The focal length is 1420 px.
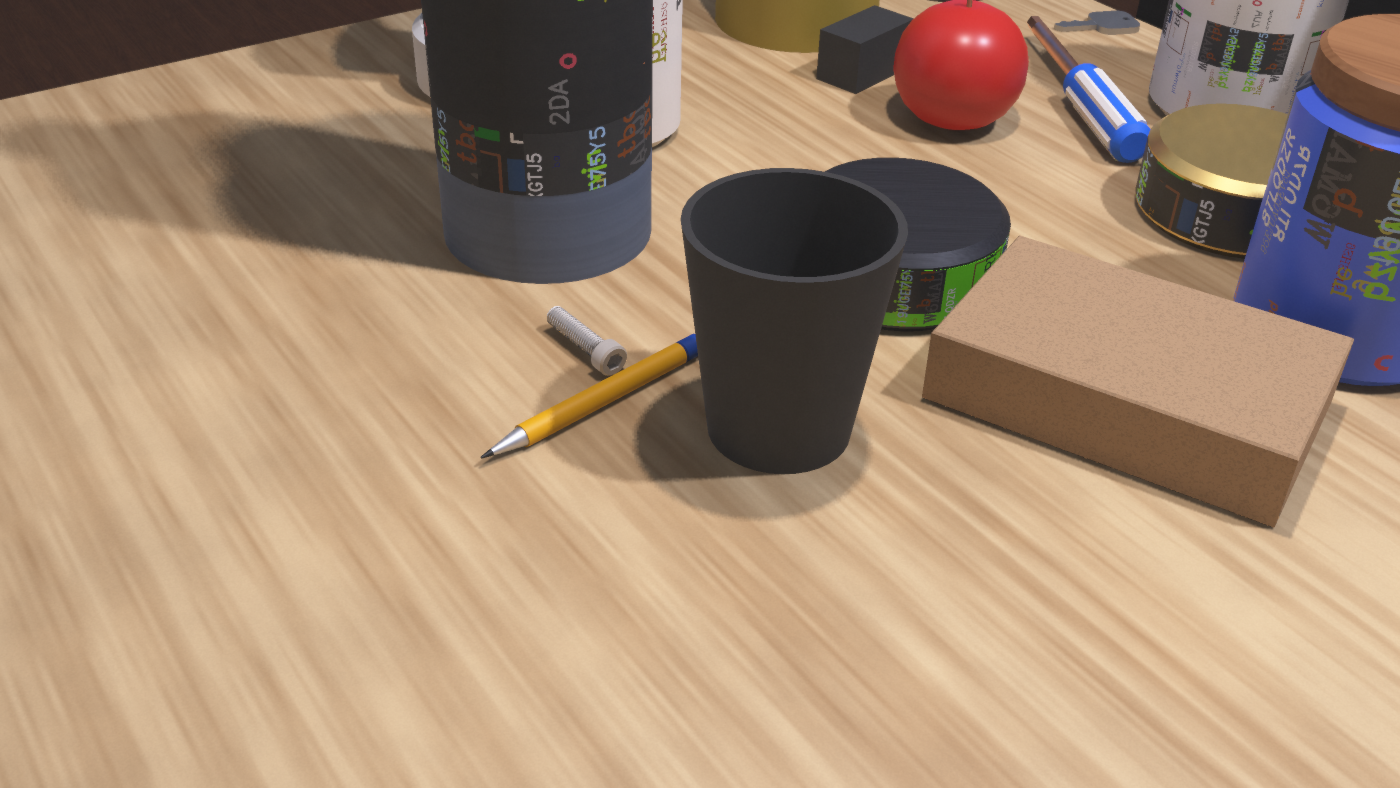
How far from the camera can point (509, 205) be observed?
21.69 inches

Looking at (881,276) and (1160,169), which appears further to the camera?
(1160,169)

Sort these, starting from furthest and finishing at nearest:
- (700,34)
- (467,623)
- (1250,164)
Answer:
1. (700,34)
2. (1250,164)
3. (467,623)

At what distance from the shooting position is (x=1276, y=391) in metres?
0.47

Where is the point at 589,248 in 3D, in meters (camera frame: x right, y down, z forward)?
(-0.044, -0.058, 0.567)

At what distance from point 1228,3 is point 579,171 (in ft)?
1.05

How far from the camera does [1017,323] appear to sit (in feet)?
1.65

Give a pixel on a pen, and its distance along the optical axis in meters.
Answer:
[596, 396], 0.500 meters

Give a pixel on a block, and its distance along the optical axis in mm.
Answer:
(860,49), 706 mm

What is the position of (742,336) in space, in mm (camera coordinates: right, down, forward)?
(13, -18, 442)

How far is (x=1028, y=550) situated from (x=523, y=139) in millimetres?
238

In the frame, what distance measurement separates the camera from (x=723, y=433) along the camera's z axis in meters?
0.48

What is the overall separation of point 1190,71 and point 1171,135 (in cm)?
8.4

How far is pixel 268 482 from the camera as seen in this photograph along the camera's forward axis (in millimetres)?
470

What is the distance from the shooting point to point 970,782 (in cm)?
37.9

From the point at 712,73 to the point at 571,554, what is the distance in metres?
0.36

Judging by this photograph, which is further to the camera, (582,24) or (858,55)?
(858,55)

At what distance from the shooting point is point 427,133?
0.67 m

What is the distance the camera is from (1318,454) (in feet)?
1.62
